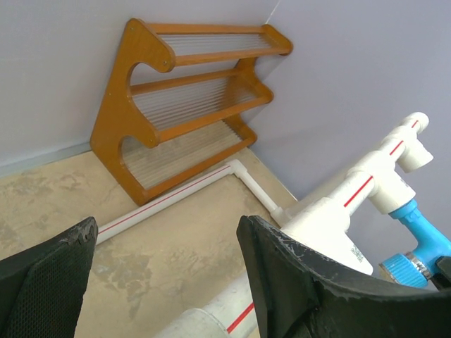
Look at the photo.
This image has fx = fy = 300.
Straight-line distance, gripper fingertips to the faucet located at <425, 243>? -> Right now, the faucet located at <425, 243> is 11.0 inches from the gripper tips.
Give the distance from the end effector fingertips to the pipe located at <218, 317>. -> The pipe located at <218, 317> is located 1.9 inches from the end effector's fingertips.
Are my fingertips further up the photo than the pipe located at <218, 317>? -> Yes.
